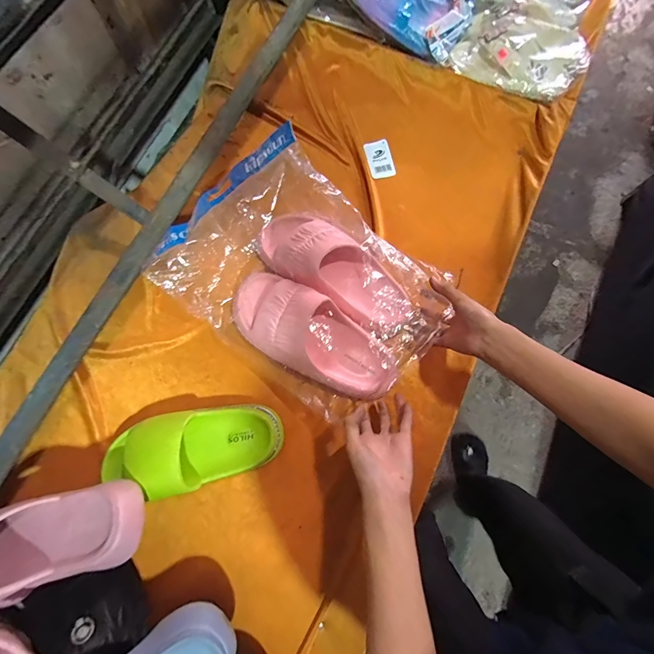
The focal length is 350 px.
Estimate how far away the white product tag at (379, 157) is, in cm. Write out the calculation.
Opposite edges: (374, 141), (384, 178)
Real size ≈ 7.2 cm
Size in the image = √((384 − 374)² + (178 − 141)²) = 38 px
Depth = focal length × real size / size in the image = 350 × 7.2 / 38 = 66.3 cm
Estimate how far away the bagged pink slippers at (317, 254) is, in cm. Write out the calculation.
Opposite edges: (204, 193), (398, 377)
Real size ≈ 39.3 cm
Size in the image = √((398 − 204)² + (377 − 193)²) = 267 px
Depth = focal length × real size / size in the image = 350 × 39.3 / 267 = 51.5 cm
